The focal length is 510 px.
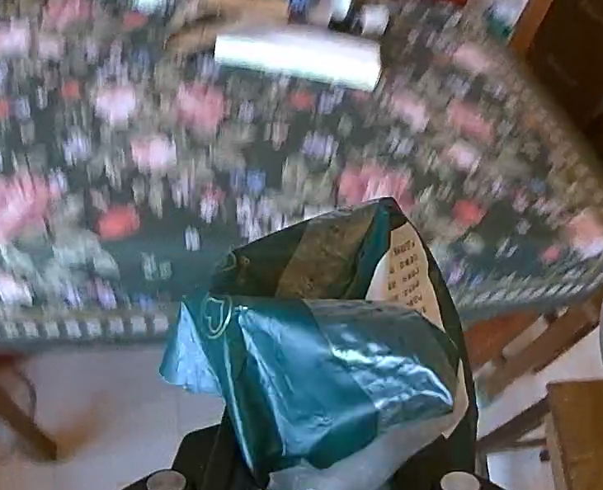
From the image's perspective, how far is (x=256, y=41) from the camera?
1.456 feet

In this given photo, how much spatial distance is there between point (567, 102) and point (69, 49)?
77.54 inches

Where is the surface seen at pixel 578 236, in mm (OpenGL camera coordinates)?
(243, 9, -399)

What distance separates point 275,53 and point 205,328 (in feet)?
1.337

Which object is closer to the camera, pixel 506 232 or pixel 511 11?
pixel 506 232

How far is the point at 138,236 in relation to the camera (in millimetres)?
310

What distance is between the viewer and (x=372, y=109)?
0.443 meters

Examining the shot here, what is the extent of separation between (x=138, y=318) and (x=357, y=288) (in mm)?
284

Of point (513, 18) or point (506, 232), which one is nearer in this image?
point (506, 232)

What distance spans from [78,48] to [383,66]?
30.4 centimetres

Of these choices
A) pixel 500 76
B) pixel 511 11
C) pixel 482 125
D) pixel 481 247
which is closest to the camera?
pixel 481 247

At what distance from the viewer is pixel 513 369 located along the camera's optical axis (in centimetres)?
96.3

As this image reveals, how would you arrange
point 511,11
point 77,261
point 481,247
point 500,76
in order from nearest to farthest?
1. point 77,261
2. point 481,247
3. point 500,76
4. point 511,11

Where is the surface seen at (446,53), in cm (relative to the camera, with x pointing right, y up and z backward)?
(17.0, 22.8, -55.3)

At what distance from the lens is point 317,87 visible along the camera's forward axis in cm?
44.4

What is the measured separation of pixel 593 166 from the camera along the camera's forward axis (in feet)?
1.568

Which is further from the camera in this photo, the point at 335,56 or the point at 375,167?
the point at 335,56

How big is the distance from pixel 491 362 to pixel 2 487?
1.040m

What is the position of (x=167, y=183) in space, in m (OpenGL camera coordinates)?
(-0.092, 0.043, -0.341)

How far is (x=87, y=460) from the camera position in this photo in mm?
844

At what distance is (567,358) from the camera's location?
1229mm

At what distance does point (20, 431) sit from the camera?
651 millimetres

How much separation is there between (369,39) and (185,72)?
0.734ft
